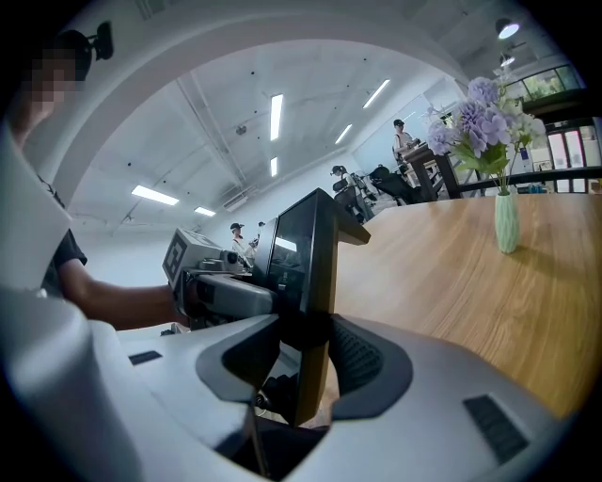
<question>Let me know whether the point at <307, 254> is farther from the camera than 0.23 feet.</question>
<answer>yes</answer>
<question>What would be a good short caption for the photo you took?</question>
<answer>Gripper at work beside a flower-topped table</answer>
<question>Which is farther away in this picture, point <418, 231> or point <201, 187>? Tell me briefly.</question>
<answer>Point <201, 187>.</answer>
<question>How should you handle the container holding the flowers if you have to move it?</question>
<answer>Grip it gently and keep it upright.</answer>
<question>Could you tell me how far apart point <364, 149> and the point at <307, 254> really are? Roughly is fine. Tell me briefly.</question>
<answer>Looks like 21 feet.</answer>
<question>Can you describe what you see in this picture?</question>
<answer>A gripper is closed around a dark, flat-faced object beside a wooden table with a vase of purple flowers, in a bright white room with people in the background.</answer>
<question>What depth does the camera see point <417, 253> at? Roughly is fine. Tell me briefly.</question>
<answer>1 foot from the camera.</answer>
